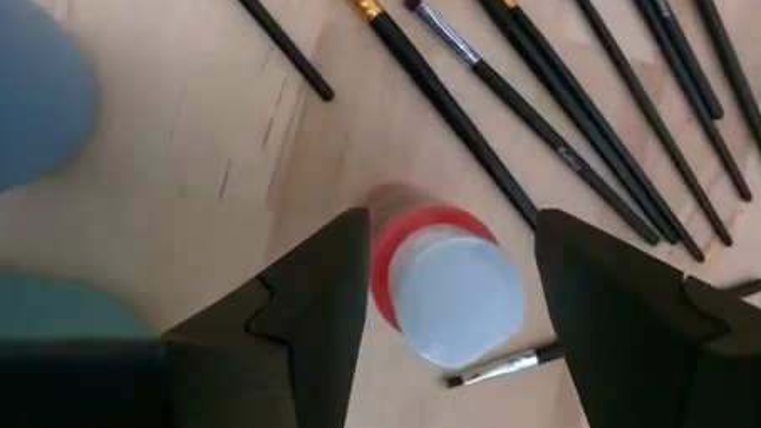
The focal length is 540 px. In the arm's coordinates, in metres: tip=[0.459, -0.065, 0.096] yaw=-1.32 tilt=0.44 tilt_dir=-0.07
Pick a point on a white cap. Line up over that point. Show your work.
White cap: at (453, 274)
Going straight down, the gripper lands at: (456, 236)
Offset right in the picture ~ -0.002 m
Offset up in the picture ~ -0.007 m
Picture right, in the arm's axes = (cos(yaw), sin(yaw)) = (cos(-1.32), sin(-1.32)) = (0.248, -0.969)
Picture up, in the arm's axes = (-sin(yaw), cos(yaw)) = (0.969, 0.248)
Move = offset right * picture right + offset up * picture up = -0.002 * (0.248, -0.969) + (-0.007) * (0.969, 0.248) = (-0.007, 0.000) m
Target = tip + move = (0.459, -0.065) + (-0.007, 0.000) = (0.452, -0.065) m
Length of the move = sqrt((-0.007)**2 + 0.000**2) = 0.007 m
Lined up before the move (within 0.02 m)? 0.007 < 0.02, so yes
